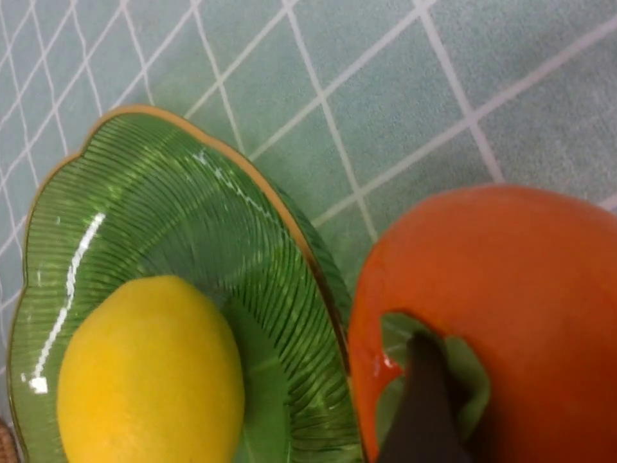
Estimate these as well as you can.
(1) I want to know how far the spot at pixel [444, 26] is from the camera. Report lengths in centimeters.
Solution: 17.1 cm.
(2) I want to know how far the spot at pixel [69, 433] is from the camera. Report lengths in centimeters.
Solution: 19.4 cm.
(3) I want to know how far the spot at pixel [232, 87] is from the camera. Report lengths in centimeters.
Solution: 24.2 cm.
